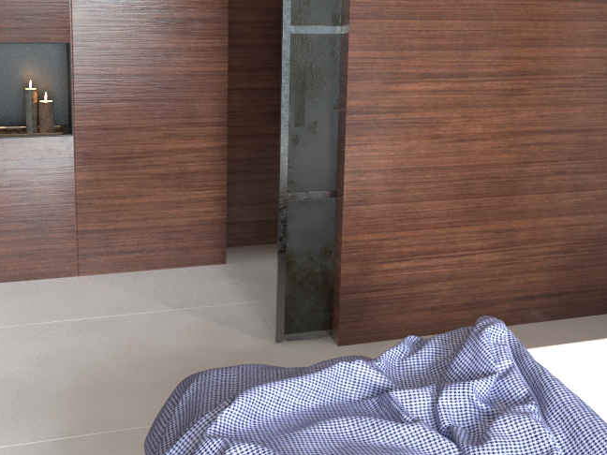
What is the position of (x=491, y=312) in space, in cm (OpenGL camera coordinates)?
(91, -41, -411)

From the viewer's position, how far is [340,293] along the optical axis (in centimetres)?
381

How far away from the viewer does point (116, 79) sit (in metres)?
4.41

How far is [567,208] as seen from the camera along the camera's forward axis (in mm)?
4080

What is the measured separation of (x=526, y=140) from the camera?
3901 mm

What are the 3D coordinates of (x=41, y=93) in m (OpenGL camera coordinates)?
(-1.40, 0.72, -4.35)

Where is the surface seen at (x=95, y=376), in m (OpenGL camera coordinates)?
(-0.87, -0.62, -3.54)

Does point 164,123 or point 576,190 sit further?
point 164,123

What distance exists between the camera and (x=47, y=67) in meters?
4.63

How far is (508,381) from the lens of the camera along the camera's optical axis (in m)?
2.29

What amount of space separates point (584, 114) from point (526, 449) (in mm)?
2331

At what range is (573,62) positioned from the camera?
3865mm

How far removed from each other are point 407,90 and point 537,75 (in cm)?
66

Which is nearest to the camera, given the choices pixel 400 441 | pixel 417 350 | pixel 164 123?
pixel 400 441

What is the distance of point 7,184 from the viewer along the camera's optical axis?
4.39 meters

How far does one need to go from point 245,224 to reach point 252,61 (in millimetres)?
1022

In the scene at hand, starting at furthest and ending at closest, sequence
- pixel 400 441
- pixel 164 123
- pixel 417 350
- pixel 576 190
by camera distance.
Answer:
pixel 164 123
pixel 576 190
pixel 417 350
pixel 400 441

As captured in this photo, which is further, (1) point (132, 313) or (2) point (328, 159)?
(1) point (132, 313)

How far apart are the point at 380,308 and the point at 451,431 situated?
1.73m

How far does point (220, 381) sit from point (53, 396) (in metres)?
1.26

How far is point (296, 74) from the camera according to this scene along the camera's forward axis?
3.55 meters

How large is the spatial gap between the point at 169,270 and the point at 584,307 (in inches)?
89.1

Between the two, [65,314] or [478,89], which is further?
[65,314]
